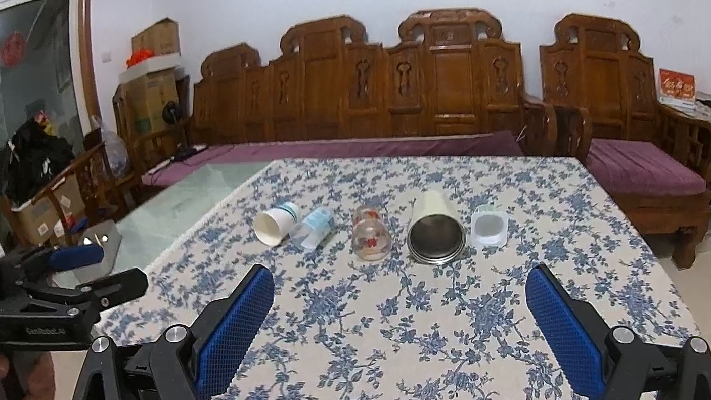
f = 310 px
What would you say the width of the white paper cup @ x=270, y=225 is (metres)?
Best guess: 0.059m.
